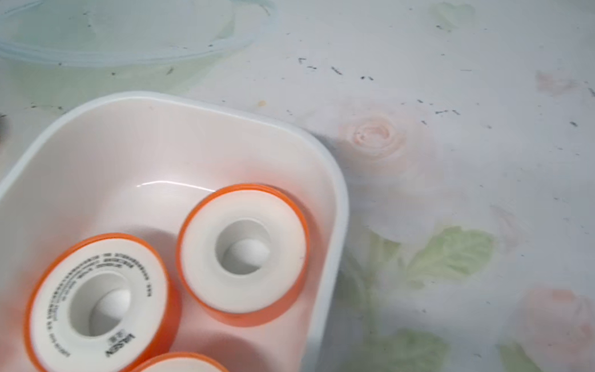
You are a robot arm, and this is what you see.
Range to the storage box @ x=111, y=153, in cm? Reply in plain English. In this image, the depth of the storage box @ x=111, y=153 is roughly 23.1 centimeters.
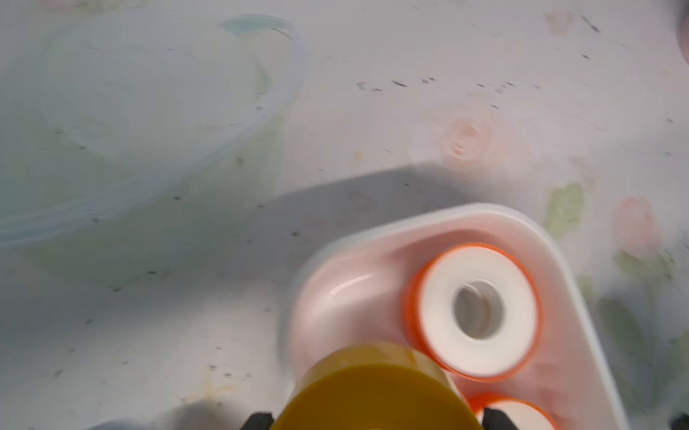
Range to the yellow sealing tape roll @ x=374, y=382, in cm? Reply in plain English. In this image, the depth of the yellow sealing tape roll @ x=374, y=382 is roughly 8.0 centimeters.
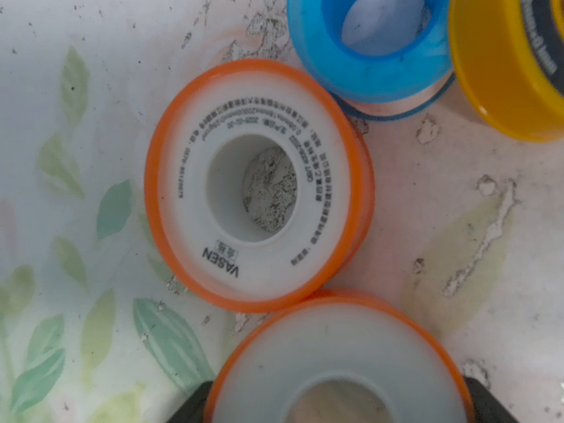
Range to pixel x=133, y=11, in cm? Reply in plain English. In this image, the depth of pixel x=133, y=11 is roughly 13.9 centimeters.
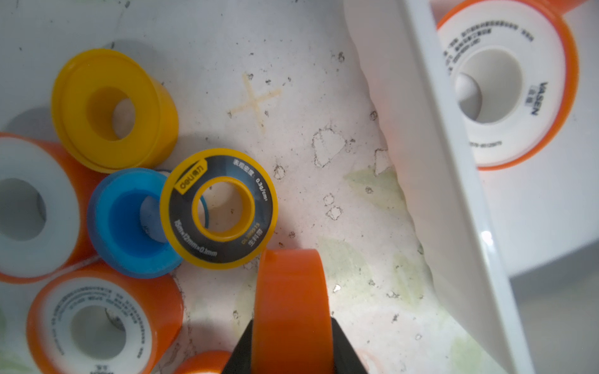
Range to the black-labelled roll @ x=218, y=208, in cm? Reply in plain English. In this image, the depth of the black-labelled roll @ x=218, y=208 is roughly 12.5 centimeters.
